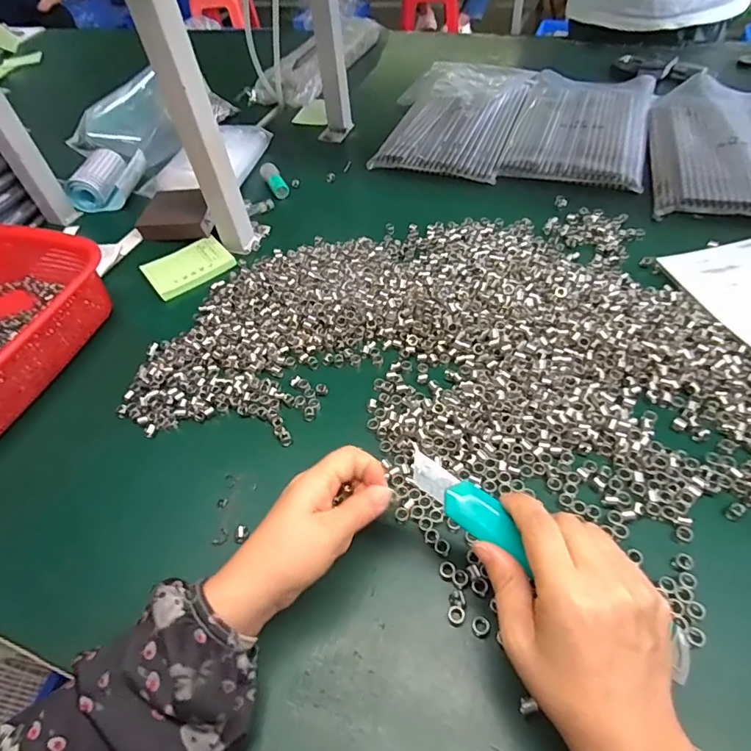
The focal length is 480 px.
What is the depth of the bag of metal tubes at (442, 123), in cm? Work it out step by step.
Endpoints: (367, 167), (537, 73)
Actual size: about 30.6 cm
Size in the image = sqrt((537 - 367)^2 + (167 - 73)^2) = 194 px
Distance = focal length * actual size / size in the image = 480 * 30.6 / 194 = 75.7 cm
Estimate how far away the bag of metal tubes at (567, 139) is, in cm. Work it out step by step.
Endpoints: (510, 133), (646, 151)
Actual size: about 20.5 cm
Size in the image = sqrt((646 - 510)^2 + (151 - 133)^2) = 137 px
Distance = focal length * actual size / size in the image = 480 * 20.5 / 137 = 71.8 cm
